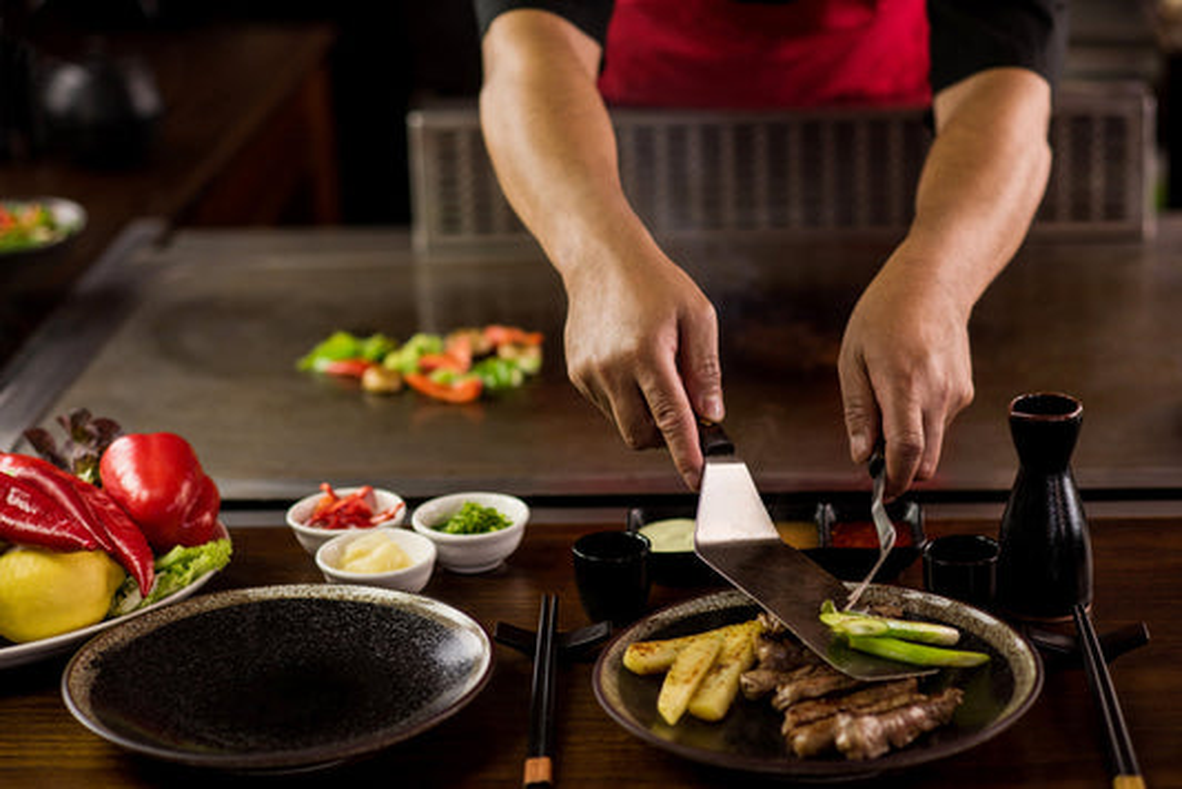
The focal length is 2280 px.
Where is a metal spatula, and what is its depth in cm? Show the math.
Pixel: (770, 561)
Endpoints: (699, 426), (865, 679)
Size in pixels = √((865 − 699)² + (679 − 426)²) = 303 px
Real size ≈ 19.4 cm
Depth = focal length × real size ÷ size in pixels = 2280 × 19.4 ÷ 303 = 146.0 cm
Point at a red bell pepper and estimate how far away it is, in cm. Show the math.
Pixel: (162, 488)
Endpoints: (116, 439), (209, 539)
Size in pixels = √((209 − 116)² + (539 − 439)²) = 137 px
Real size ≈ 9.2 cm
Depth = focal length × real size ÷ size in pixels = 2280 × 9.2 ÷ 137 = 153.1 cm
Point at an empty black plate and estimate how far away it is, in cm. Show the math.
Pixel: (276, 674)
Endpoints: (63, 697), (488, 657)
Size in pixels = √((488 − 63)² + (697 − 657)²) = 427 px
Real size ≈ 25.9 cm
Depth = focal length × real size ÷ size in pixels = 2280 × 25.9 ÷ 427 = 138.3 cm
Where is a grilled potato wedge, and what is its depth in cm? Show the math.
Pixel: (664, 650)
Endpoints: (624, 665), (752, 621)
Size in pixels = √((752 − 624)² + (665 − 621)²) = 135 px
Real size ≈ 8.1 cm
Depth = focal length × real size ÷ size in pixels = 2280 × 8.1 ÷ 135 = 136.8 cm
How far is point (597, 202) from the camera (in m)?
1.628
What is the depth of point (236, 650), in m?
1.417
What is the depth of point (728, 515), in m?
1.473
